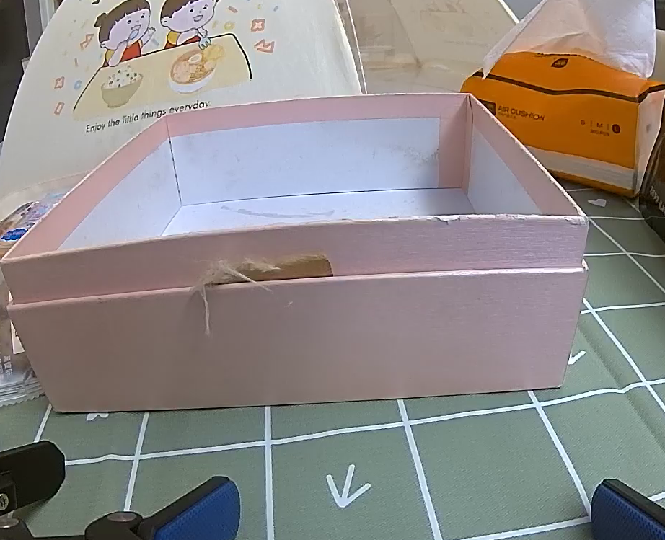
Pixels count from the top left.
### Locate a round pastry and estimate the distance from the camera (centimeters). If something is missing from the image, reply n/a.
n/a

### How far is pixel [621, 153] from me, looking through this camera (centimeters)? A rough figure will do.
31 cm

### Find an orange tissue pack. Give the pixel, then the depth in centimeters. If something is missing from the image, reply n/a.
[567, 115], 33 cm

